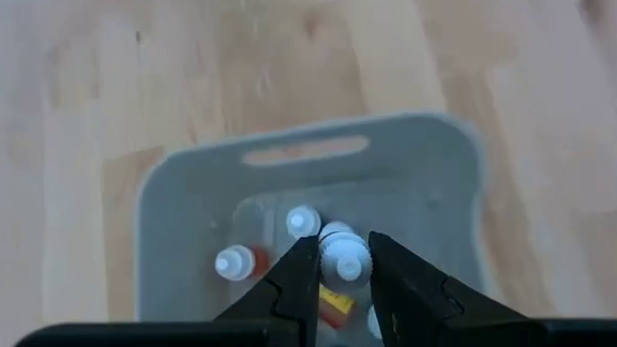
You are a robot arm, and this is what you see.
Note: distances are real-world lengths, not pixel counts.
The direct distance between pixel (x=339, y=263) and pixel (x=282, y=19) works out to 8 inches.
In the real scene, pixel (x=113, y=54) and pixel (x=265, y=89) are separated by 5 inches, point to point.
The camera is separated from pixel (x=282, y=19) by 10 inches.
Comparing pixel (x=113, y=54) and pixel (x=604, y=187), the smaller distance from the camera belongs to pixel (x=604, y=187).
